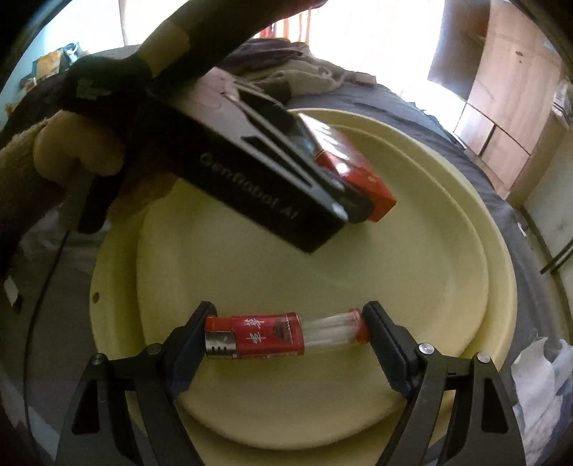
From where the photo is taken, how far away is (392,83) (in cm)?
146.1

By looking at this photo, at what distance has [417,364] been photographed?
0.067m

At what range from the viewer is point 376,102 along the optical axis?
489 millimetres

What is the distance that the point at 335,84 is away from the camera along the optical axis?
467 millimetres

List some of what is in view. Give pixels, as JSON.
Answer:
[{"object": "red lighter", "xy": [265, 337]}]

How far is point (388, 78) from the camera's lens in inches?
55.87
